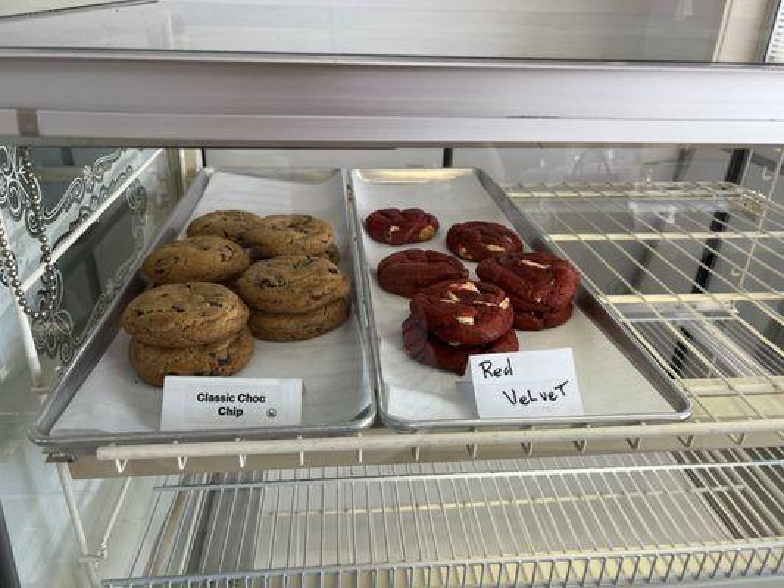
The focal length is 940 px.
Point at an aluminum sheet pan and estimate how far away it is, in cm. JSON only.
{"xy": [315, 360], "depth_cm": 77.7}
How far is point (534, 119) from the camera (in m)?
0.569
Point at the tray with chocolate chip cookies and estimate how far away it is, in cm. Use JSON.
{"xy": [228, 316], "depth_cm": 72.8}
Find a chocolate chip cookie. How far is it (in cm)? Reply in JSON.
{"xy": [184, 315], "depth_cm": 71.5}
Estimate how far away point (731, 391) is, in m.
0.749
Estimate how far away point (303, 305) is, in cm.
78.2
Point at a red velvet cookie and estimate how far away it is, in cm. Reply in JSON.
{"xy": [447, 352], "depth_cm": 75.2}
